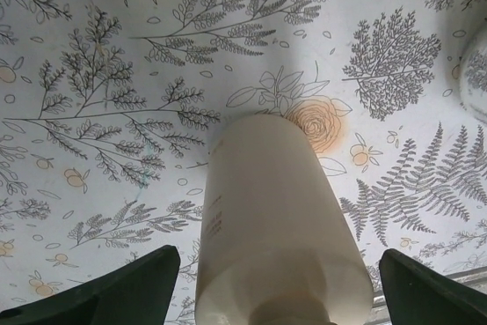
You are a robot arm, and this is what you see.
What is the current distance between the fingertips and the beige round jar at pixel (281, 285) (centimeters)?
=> 3.4 centimeters
